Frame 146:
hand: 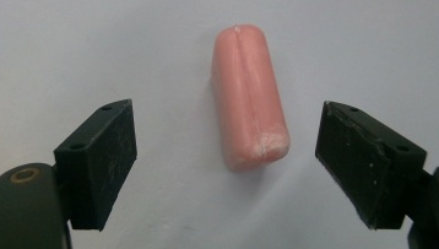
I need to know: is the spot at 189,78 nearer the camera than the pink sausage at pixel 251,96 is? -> no
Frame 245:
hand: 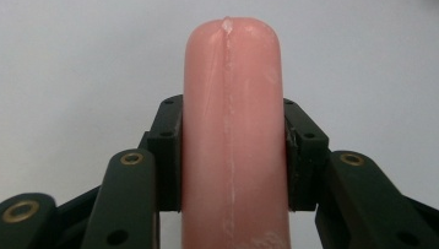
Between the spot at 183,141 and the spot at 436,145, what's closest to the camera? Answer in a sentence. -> Of the two, the spot at 183,141 and the spot at 436,145, the one nearest the camera is the spot at 183,141.
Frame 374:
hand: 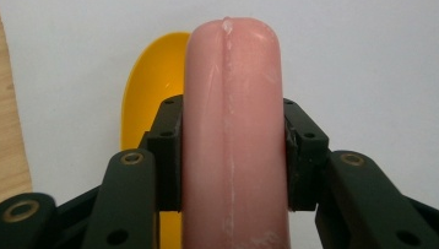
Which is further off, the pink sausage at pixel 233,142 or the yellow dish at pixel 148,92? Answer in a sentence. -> Of the pink sausage at pixel 233,142 and the yellow dish at pixel 148,92, the one farther from the camera is the yellow dish.
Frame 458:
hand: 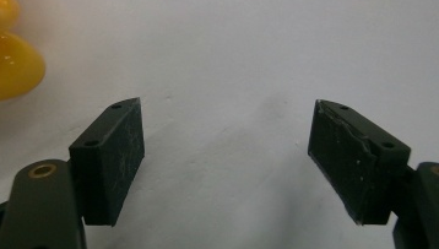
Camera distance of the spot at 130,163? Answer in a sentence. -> The camera sees the spot at 130,163 at a depth of 87 mm.
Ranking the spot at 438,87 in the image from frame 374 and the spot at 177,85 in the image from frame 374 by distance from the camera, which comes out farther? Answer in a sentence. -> Given the spot at 438,87 in the image from frame 374 and the spot at 177,85 in the image from frame 374, the farther one from the lens is the spot at 438,87 in the image from frame 374.
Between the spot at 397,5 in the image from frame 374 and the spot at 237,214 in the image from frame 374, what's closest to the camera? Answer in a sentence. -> Comparing how far the spot at 397,5 in the image from frame 374 and the spot at 237,214 in the image from frame 374 are from the camera, the nearer is the spot at 237,214 in the image from frame 374.
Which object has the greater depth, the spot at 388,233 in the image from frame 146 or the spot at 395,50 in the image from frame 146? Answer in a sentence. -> Comparing the spot at 388,233 in the image from frame 146 with the spot at 395,50 in the image from frame 146, the object at greater depth is the spot at 395,50 in the image from frame 146.
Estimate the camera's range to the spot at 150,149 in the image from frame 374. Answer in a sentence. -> The distance from the camera to the spot at 150,149 in the image from frame 374 is 78 mm.
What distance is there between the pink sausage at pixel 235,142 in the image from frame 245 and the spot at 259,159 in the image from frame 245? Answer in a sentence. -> A string stretched from the pink sausage at pixel 235,142 in the image from frame 245 to the spot at 259,159 in the image from frame 245 would measure 8 mm.
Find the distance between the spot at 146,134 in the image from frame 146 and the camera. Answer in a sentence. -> The distance from the camera to the spot at 146,134 in the image from frame 146 is 182 mm.
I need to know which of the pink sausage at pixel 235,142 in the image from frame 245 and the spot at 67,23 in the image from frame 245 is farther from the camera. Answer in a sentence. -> Between the spot at 67,23 in the image from frame 245 and the pink sausage at pixel 235,142 in the image from frame 245, the one that lies farther from the camera is the spot at 67,23 in the image from frame 245.
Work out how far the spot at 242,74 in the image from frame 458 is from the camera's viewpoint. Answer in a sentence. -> The z-distance from the camera to the spot at 242,74 in the image from frame 458 is 136 mm.
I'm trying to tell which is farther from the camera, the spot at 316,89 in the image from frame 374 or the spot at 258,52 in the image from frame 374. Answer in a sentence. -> For the spot at 316,89 in the image from frame 374 versus the spot at 258,52 in the image from frame 374, the deeper object is the spot at 316,89 in the image from frame 374.
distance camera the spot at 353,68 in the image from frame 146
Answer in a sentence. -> The distance from the camera to the spot at 353,68 in the image from frame 146 is 209 mm.
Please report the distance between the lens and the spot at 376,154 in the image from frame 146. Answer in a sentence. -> Relative to the camera, the spot at 376,154 in the image from frame 146 sits at a depth of 77 mm.
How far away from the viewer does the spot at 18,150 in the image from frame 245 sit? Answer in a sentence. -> The spot at 18,150 in the image from frame 245 lies at roughly 167 mm from the camera.
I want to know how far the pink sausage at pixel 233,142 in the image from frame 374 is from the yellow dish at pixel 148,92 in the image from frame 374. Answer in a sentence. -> The vector from the pink sausage at pixel 233,142 in the image from frame 374 to the yellow dish at pixel 148,92 in the image from frame 374 has a length of 89 mm.
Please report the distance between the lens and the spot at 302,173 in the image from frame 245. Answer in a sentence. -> From the look of it, the spot at 302,173 in the image from frame 245 is 78 mm from the camera.
